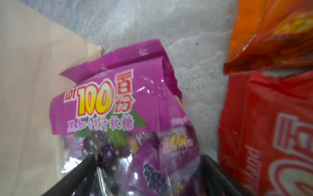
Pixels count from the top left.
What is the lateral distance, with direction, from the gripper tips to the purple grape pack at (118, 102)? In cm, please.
For the purple grape pack at (118, 102): 2.4 centimeters left.
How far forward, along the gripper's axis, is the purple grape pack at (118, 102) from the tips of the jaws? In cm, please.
Looks like 1.0 centimeters.
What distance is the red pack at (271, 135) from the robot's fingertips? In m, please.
0.080 meters, roughly.
